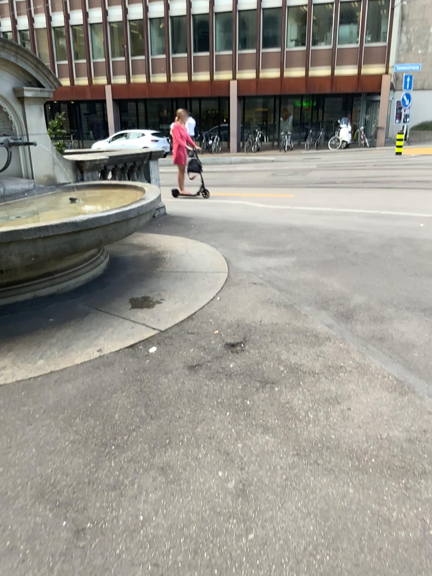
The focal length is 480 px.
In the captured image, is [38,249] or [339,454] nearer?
[339,454]

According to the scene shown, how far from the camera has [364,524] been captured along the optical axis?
6.15 feet

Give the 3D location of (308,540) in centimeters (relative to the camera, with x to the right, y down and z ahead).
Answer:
(35, 97, 181)

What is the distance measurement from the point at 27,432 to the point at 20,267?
69.3 inches

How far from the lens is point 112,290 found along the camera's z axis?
14.5 feet

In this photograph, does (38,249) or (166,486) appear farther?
(38,249)

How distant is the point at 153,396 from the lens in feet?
9.13

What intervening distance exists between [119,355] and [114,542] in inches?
60.9

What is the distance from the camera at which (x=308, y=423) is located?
2.51m

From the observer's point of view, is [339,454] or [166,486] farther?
[339,454]

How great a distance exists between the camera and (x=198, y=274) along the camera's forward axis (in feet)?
15.9

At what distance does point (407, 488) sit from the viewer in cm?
206

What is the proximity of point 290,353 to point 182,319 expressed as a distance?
3.16 feet

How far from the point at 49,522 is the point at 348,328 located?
97.3 inches

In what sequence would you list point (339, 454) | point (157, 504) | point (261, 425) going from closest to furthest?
point (157, 504), point (339, 454), point (261, 425)

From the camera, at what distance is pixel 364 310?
3.97 meters

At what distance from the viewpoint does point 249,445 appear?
234cm

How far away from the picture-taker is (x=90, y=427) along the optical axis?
2494 millimetres

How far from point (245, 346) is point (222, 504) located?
1476 millimetres

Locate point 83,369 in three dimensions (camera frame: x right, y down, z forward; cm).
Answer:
(-84, 56, 308)

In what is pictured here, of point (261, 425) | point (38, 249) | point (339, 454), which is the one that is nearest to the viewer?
point (339, 454)

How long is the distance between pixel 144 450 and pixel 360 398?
1.23 metres

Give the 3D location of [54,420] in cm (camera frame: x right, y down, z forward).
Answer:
(-85, 73, 255)
